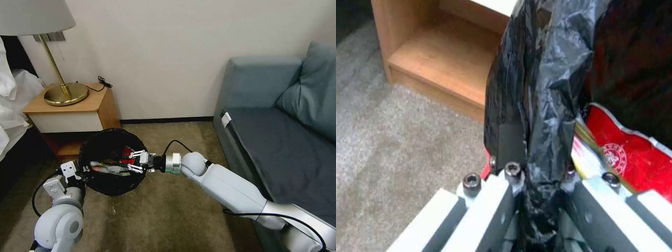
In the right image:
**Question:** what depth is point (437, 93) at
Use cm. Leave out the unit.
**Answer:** 61.4

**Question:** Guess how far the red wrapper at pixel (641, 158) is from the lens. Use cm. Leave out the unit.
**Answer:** 23.7

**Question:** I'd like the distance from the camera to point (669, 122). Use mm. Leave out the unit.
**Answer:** 219

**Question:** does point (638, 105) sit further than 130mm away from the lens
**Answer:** Yes

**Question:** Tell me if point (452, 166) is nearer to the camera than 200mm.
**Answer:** No

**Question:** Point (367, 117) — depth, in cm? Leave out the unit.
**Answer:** 56.0

